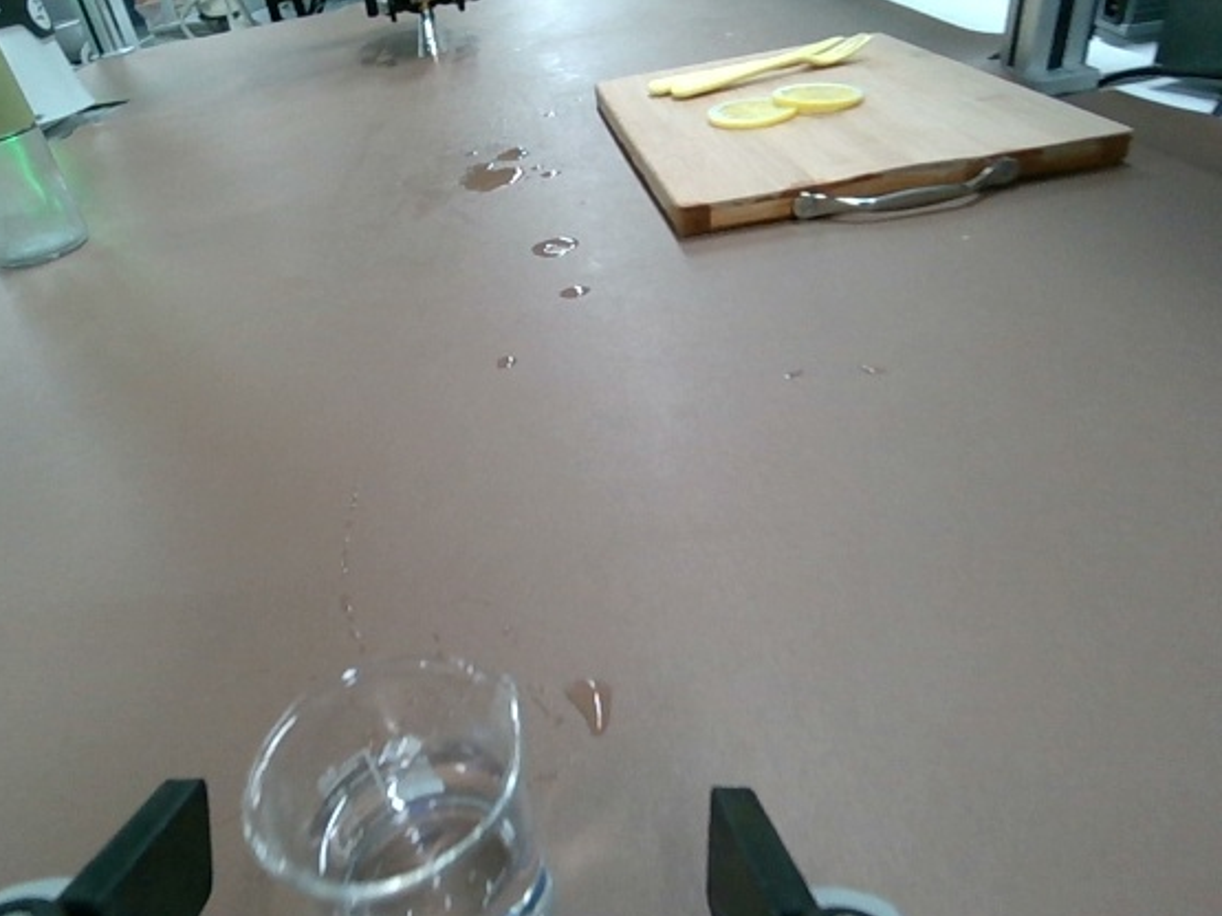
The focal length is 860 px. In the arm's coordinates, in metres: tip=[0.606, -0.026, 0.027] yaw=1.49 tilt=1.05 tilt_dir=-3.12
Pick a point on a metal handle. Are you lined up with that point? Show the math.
Metal handle: at (1005, 170)
Where the gripper would land, going straight down: (499, 889)
Gap right in the image ≈ 0.264 m
Gap up in the image ≈ 0.352 m
Image right, in the arm's axes = (cos(yaw), sin(yaw)) = (cos(1.49), sin(1.49)) = (0.081, 0.997)
Image up, in the arm's axes = (-sin(yaw), cos(yaw)) = (-0.997, 0.081)
Move = gap right × image right + gap up × image up = 0.264 × (0.081, 0.997) + 0.352 × (-0.997, 0.081) = (-0.330, 0.292) m
Goal = tip + move = (0.606, -0.026) + (-0.330, 0.292) = (0.276, 0.266) m
Length of the move = √((-0.330)² + 0.292²) = 0.441 m
Lined up (within 0.02 m)? 0.441 ≥ 0.02, so no
